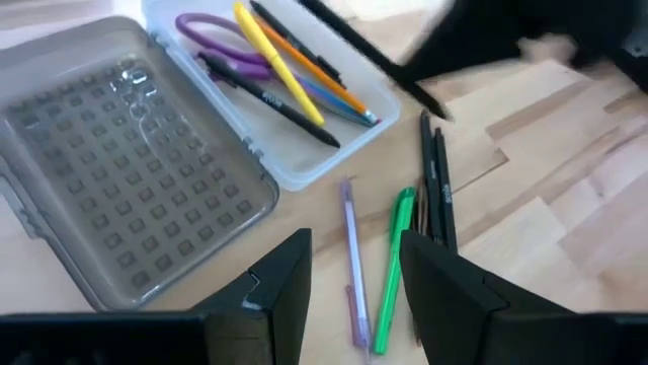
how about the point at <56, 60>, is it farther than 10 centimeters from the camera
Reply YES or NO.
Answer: YES.
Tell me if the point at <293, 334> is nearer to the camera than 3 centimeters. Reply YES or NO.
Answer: NO.
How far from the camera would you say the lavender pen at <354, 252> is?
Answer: 26.0 centimeters.
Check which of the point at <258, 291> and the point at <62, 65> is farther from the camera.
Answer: The point at <62, 65>.
